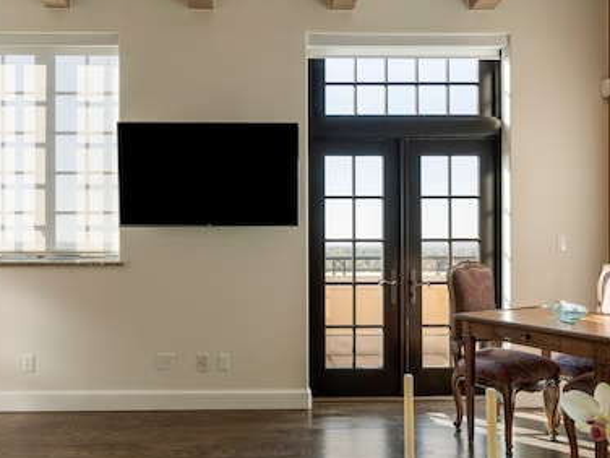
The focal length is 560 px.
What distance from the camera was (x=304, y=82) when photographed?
4.19 m

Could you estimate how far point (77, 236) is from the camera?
13.6 ft

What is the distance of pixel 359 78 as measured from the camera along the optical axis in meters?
4.47

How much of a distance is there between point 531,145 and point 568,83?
55 cm

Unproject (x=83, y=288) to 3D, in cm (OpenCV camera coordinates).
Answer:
(-165, 44, 407)

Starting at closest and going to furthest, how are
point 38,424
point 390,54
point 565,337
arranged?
point 565,337 < point 38,424 < point 390,54

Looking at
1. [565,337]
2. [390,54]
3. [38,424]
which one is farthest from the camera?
[390,54]

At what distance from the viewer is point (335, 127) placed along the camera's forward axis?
14.4 ft

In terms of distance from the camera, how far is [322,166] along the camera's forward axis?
14.5 feet

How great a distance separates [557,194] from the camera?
14.3 feet

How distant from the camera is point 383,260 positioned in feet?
14.7

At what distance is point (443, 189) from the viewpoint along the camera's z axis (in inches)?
177

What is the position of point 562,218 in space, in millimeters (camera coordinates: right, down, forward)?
(1952, -81, 4375)

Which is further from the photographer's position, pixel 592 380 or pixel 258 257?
pixel 258 257

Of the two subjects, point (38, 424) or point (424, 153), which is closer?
point (38, 424)

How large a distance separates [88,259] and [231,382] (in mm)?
1415

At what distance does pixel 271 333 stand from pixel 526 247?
204cm

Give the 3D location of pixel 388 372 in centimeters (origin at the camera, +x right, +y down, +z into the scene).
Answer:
(65, 113, 445)

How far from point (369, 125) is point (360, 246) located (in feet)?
3.10

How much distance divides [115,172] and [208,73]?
40.3 inches

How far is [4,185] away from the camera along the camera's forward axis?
4.12m

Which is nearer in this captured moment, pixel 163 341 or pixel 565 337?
pixel 565 337

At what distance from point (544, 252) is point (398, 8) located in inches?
84.9
